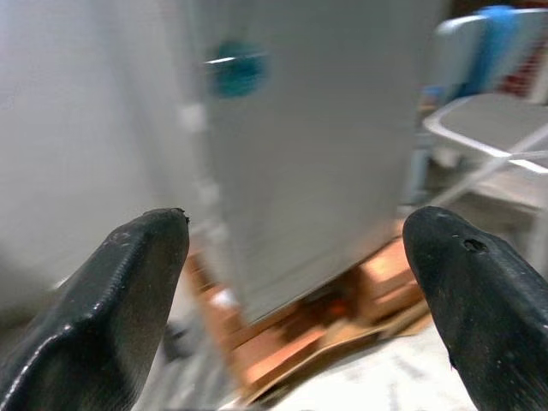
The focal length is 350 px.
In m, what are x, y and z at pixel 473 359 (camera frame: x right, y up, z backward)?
(0.040, -0.032, -0.071)

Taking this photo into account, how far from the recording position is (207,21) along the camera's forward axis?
359mm

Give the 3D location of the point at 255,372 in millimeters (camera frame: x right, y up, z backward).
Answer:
(-51, -376, -782)

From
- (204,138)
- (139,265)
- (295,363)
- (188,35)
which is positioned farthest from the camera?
(295,363)

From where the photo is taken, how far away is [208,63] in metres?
0.381

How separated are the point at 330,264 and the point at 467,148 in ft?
1.535

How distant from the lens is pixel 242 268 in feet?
1.963

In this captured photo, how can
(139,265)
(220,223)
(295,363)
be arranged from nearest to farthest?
(139,265)
(220,223)
(295,363)

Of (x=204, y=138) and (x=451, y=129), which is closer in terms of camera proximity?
(x=204, y=138)

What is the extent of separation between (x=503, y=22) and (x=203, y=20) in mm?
978

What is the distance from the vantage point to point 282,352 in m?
0.813

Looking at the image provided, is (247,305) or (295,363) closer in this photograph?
(247,305)

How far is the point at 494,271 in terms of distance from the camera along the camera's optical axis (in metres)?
0.066

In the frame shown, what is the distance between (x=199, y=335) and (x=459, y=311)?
941mm

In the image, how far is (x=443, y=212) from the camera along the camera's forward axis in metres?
0.092

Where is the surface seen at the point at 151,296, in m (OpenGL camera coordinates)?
(-0.027, -0.019, -0.074)

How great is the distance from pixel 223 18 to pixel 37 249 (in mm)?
813

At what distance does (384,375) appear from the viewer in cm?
83.1

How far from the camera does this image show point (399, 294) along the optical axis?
884 millimetres

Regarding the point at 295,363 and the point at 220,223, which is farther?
the point at 295,363

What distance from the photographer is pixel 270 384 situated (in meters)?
0.768

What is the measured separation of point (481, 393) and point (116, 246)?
0.080 meters

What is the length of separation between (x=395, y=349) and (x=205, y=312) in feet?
1.603
